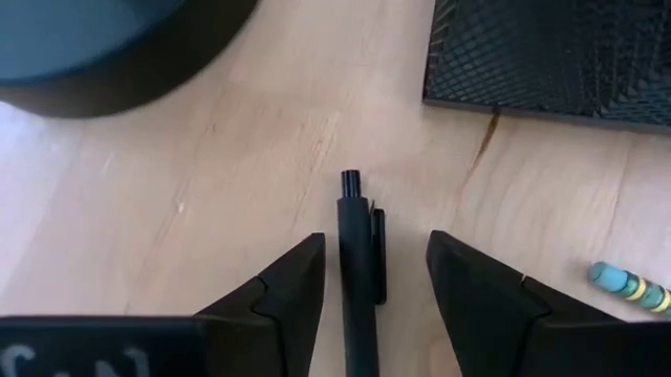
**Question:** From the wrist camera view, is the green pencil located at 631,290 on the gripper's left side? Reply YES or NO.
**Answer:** NO.

